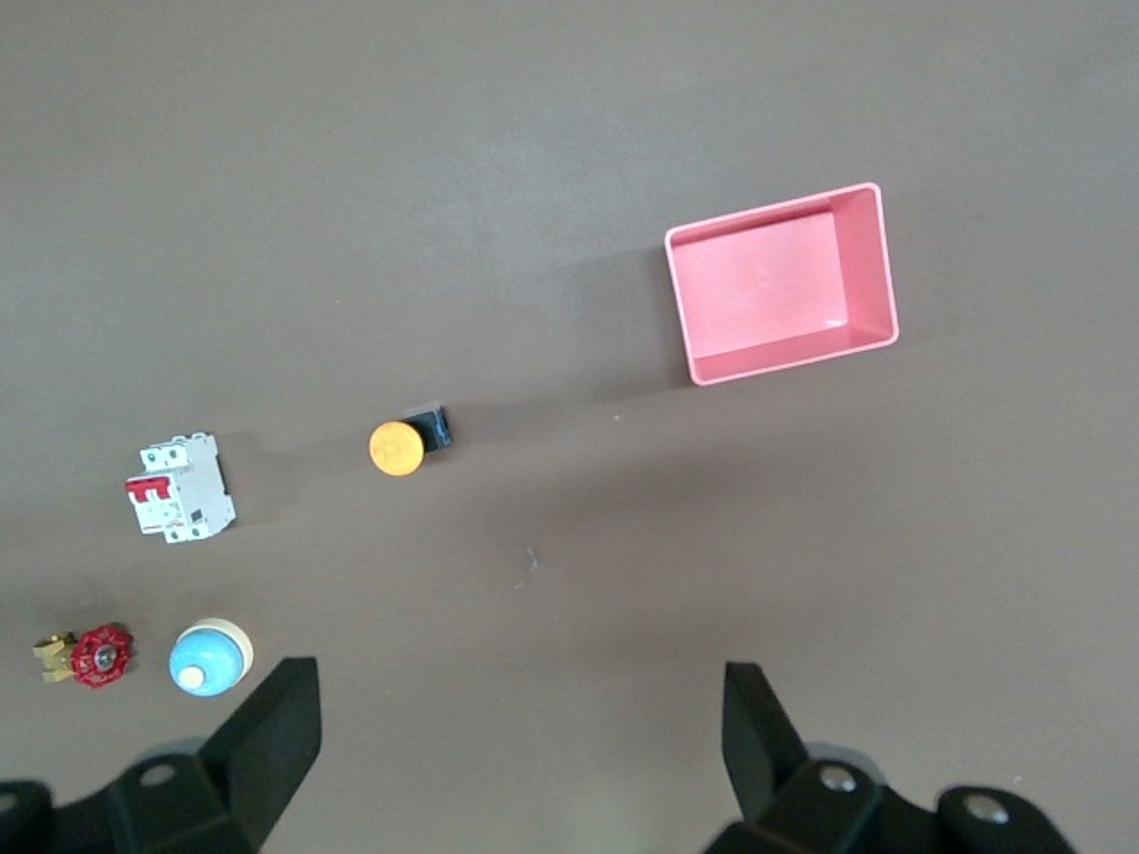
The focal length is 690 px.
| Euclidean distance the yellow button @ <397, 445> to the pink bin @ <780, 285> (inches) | 12.2 |
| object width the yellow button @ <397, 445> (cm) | 3.6 |
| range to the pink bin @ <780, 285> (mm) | 526 |
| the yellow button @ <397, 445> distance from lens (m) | 0.479 |
